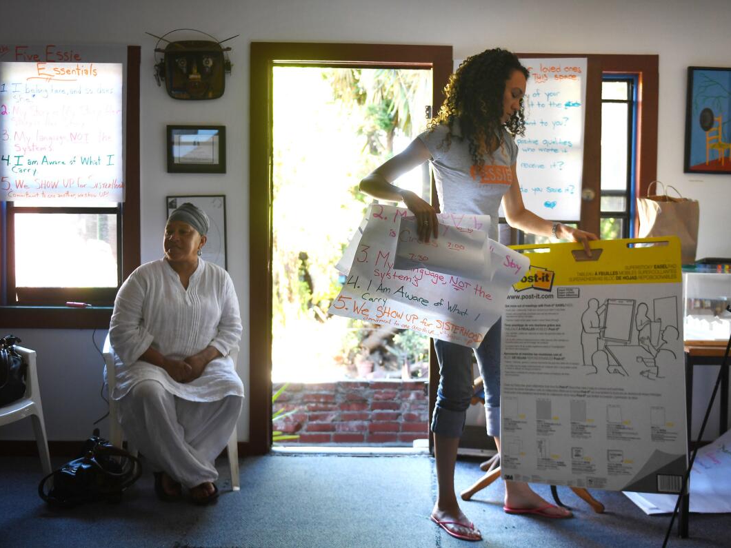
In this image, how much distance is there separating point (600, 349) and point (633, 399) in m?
0.18

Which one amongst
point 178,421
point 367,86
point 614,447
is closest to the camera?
point 614,447

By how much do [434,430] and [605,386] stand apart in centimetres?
61

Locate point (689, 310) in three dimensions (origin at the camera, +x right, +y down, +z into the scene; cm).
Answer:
(143, 16, 276)

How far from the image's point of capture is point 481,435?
317cm

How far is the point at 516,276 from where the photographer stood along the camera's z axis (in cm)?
202

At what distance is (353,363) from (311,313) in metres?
0.69

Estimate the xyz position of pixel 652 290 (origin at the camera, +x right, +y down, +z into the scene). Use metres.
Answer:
(0.91, 0.05, 1.99)

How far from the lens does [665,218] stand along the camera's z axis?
292cm

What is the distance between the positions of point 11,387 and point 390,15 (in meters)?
2.43

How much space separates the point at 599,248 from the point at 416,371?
3.75m

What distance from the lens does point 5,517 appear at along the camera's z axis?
2472 millimetres

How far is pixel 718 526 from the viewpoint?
2.38m

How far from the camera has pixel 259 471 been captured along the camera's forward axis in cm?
302

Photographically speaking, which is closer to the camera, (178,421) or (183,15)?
(178,421)

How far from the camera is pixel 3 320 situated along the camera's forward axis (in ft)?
10.7

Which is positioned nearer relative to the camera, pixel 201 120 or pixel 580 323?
pixel 580 323

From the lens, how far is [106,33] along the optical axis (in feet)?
10.5

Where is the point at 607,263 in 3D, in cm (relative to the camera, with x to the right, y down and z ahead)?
(78, -3, 203)

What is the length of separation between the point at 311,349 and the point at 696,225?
3.82 metres

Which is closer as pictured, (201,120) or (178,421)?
(178,421)

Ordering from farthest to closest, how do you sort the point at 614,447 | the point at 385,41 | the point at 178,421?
the point at 385,41, the point at 178,421, the point at 614,447

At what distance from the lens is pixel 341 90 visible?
569cm
